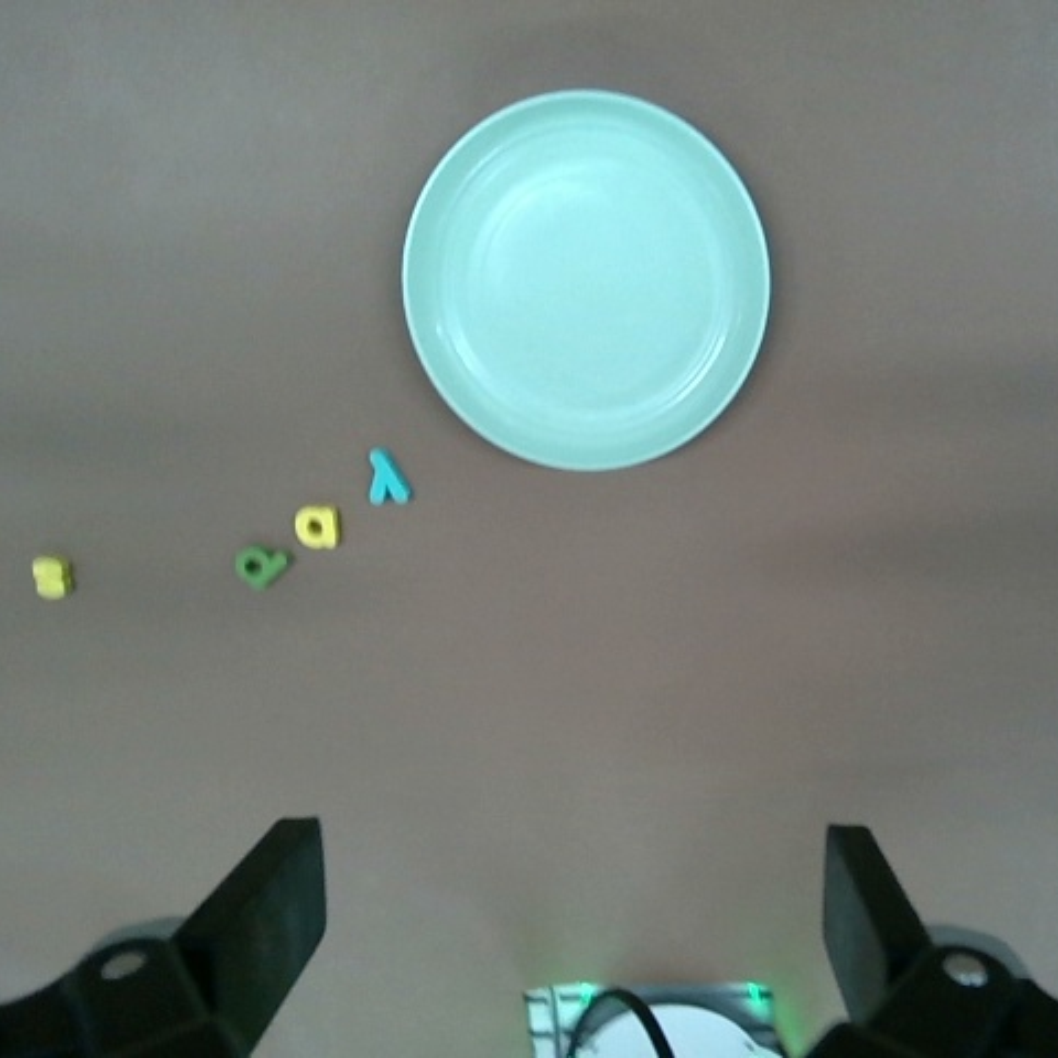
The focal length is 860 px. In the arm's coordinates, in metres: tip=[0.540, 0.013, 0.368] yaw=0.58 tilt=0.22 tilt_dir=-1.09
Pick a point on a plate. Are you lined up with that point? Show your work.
Plate: at (585, 258)
Spot straight below the gripper: (626, 434)
Error right in the image ≈ -0.022 m
Error up in the image ≈ 0.098 m
Image right, in the arm's axes = (cos(yaw), sin(yaw)) = (cos(0.58), sin(0.58)) = (0.836, 0.548)
Image up, in the arm's axes = (-sin(yaw), cos(yaw)) = (-0.548, 0.836)
Move = error right · image right + error up · image up = -0.022 · (0.836, 0.548) + 0.098 · (-0.548, 0.836) = (-0.072, 0.070) m
New position = tip + move = (0.540, 0.013) + (-0.072, 0.070) = (0.468, 0.083) m
Distance to move = √((-0.072)² + 0.070²) = 0.100 m
Lined up (within 0.02 m)? 0.100 ≥ 0.02, so no
